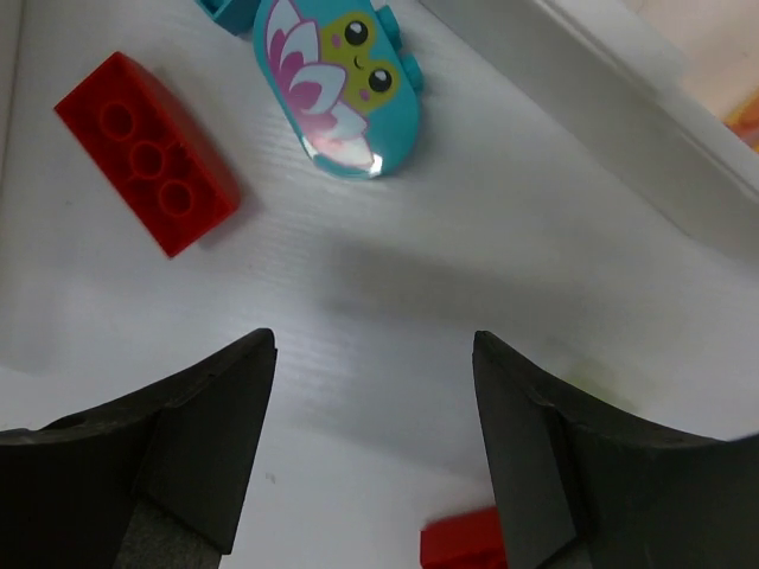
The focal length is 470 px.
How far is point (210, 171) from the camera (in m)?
0.160
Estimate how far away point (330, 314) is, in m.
0.189
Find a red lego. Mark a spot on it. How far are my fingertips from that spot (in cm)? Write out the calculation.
Where the fingertips would meet: pixel (371, 341), depth ≈ 14.9 cm
Red lego: pixel (138, 133), depth ≈ 15.8 cm
Ahead = object depth - fingertip depth = 15.8 - 14.9 = 0.9 cm
Right of the fingertips ≈ -8.0 cm
Down from the fingertips ≈ -7.0 cm
Distance = sqrt(ahead^2 + right^2 + down^2) = sqrt(0.9^2 + (-8.0)^2 + (-7.0)^2) = 10.7 cm
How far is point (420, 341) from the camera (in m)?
0.189
